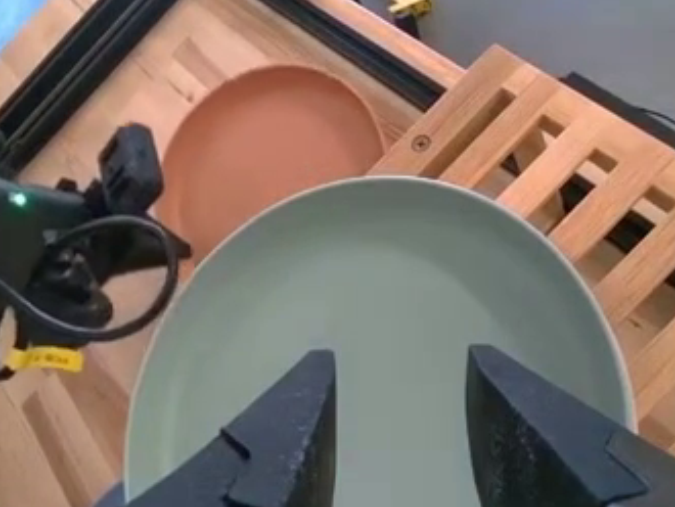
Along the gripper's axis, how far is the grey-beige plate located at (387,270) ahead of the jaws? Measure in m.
Roughly 0.146 m
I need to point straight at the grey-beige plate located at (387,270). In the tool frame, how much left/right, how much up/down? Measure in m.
Right 0.008 m and down 0.038 m
